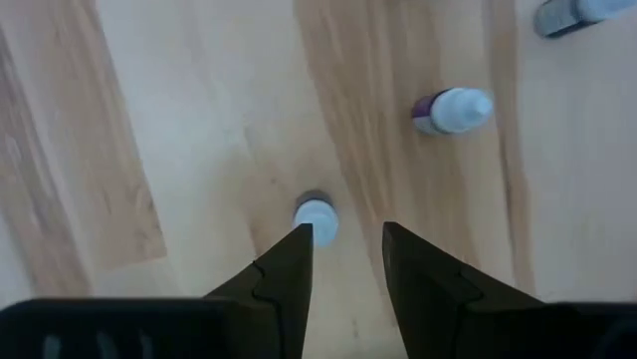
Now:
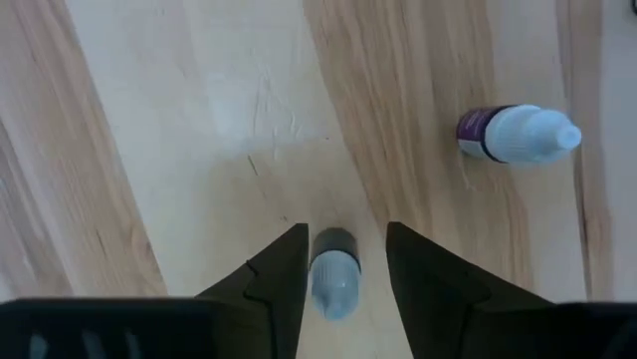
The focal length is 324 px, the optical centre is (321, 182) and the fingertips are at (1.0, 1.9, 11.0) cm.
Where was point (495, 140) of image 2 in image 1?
[438, 113]
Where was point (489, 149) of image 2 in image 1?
[434, 121]
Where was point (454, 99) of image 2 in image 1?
[411, 88]
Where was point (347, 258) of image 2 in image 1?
[328, 204]
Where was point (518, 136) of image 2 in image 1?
[452, 109]
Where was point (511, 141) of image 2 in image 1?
[448, 113]
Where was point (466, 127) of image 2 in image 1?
[418, 107]
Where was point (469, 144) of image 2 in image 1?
[421, 120]
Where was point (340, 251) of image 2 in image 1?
[320, 200]
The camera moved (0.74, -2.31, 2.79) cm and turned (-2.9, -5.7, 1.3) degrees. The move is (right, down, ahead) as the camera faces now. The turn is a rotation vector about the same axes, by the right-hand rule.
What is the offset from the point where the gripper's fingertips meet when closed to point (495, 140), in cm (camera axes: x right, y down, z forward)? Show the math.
Match in image 1: (438, 113)
Lens distortion: small
Corrected for the turn = (438, 113) rotated by (2.9, 5.7, -1.3) degrees = (476, 89)
Disparity in y = 89 - 140 = -51 px
Pixels from centre = 89 - 182 = -93 px
Depth = (focal length * move down - pixels from centre * move ahead) / disparity = (324 * (-2.31) - (-93) * 2.79) / (-51) = (-748.44 - (-259.47)) / (-51) = -488.97 / (-51) = 9.6 cm
Right of the camera = (x - centre x) * depth / focal length = (495 - 321) * 9.6 / 324 = 5.2 cm
Down from the camera = (y - centre y) * depth / focal length = (140 - 182) * 9.6 / 324 = -1.2 cm
From the fingertips = (right, down, depth) - fingertips = (5.2, -1.2, 9.6) - (1.0, 1.9, 11.0) = (4.2, -3.1, -1.4) cm
Between the fingers? no
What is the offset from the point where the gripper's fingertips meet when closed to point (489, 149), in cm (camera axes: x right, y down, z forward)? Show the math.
Match in image 1: (434, 121)
Lens distortion: small
Corrected for the turn = (434, 121) rotated by (2.9, 5.7, -1.3) degrees = (471, 98)
Disparity in y = 98 - 149 = -51 px
Pixels from centre = 98 - 182 = -84 px
Depth = (focal length * move down - pixels from centre * move ahead) / disparity = (324 * (-2.31) - (-84) * 2.79) / (-51) = (-748.44 - (-234.36)) / (-51) = -514.08 / (-51) = 10.1 cm
Right of the camera = (x - centre x) * depth / focal length = (489 - 321) * 10.1 / 324 = 5.2 cm
Down from the camera = (y - centre y) * depth / focal length = (149 - 182) * 10.1 / 324 = -1.0 cm
From the fingertips = (right, down, depth) - fingertips = (5.2, -1.0, 10.1) - (1.0, 1.9, 11.0) = (4.2, -2.9, -0.9) cm
Between the fingers? no
